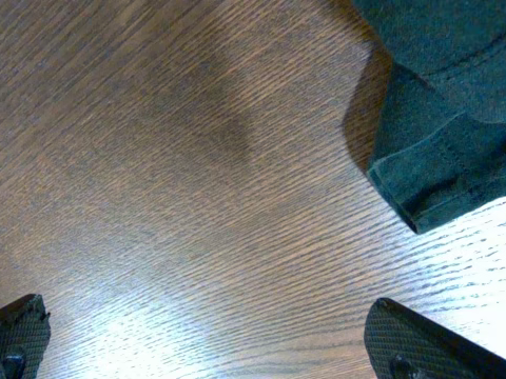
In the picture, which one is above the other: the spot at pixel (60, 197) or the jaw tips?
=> The spot at pixel (60, 197) appears above the jaw tips in the picture.
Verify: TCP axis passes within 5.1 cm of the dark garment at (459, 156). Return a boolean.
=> False
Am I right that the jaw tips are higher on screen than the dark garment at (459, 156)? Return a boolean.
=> False.
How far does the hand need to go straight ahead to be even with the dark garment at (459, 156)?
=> About 0.046 m, forward only.
